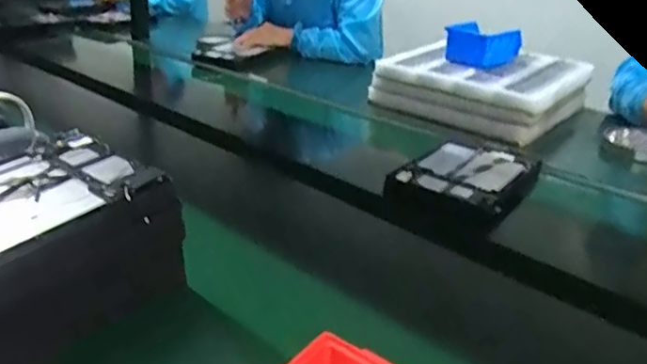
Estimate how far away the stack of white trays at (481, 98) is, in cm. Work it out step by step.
Endpoints: (373, 71), (581, 108)
Actual size ~ 43.8 cm
Size in the image = sqrt((581 - 373)**2 + (108 - 71)**2) = 211 px
Focal length ~ 580 px
Distance = focal length * actual size / size in the image = 580 * 43.8 / 211 = 120.4 cm
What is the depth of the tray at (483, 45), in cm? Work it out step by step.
Endpoints: (445, 30), (522, 44)
Actual size ~ 15.9 cm
Size in the image = sqrt((522 - 445)**2 + (44 - 30)**2) = 78 px
Distance = focal length * actual size / size in the image = 580 * 15.9 / 78 = 118.2 cm
